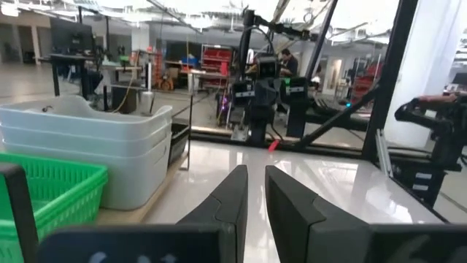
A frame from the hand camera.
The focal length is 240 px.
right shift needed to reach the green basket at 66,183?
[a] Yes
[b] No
b
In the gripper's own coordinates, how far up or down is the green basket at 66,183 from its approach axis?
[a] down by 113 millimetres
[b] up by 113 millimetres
a
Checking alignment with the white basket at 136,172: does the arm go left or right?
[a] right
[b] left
b
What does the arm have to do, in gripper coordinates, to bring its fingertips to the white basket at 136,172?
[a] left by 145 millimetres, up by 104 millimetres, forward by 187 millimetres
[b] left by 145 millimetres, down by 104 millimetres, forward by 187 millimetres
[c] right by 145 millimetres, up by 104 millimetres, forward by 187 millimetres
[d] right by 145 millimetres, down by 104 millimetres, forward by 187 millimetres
b
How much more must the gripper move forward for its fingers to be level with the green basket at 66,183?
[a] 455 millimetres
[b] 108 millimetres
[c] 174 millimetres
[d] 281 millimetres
c
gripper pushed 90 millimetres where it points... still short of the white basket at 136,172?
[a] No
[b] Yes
b
